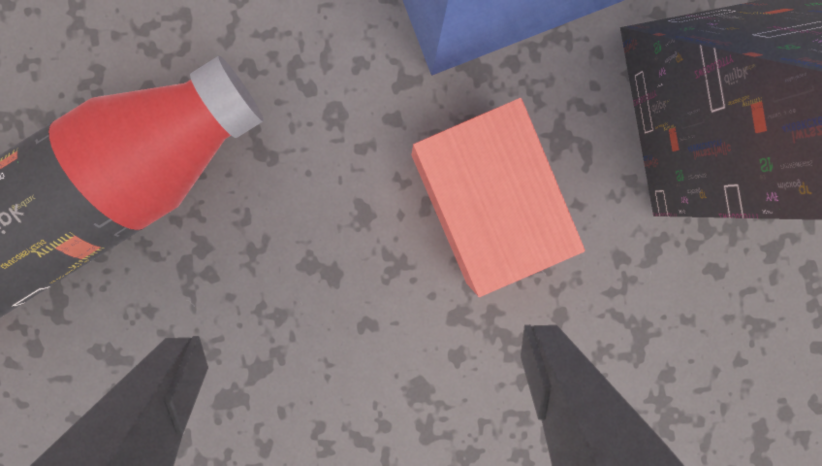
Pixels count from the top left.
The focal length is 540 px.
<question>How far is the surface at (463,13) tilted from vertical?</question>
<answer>0 deg</answer>
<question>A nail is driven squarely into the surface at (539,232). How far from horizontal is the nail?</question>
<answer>90 deg</answer>
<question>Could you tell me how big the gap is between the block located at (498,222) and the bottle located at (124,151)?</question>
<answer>6 cm</answer>
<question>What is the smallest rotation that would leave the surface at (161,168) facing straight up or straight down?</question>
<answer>47 deg</answer>
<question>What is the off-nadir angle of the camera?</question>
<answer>3 deg</answer>
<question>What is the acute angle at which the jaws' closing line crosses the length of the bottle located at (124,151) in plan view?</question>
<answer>30 deg</answer>
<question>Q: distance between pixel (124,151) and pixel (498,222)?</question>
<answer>14 cm</answer>
